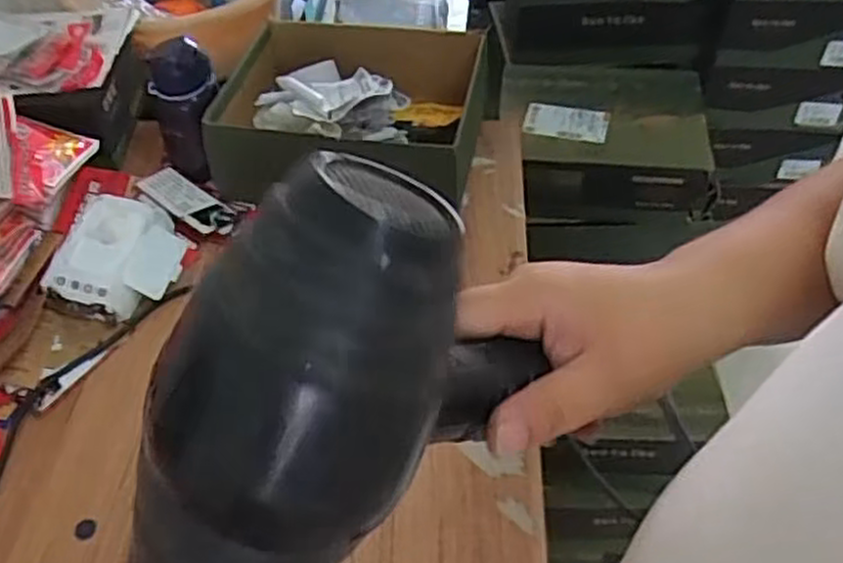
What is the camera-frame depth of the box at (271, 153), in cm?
101.9
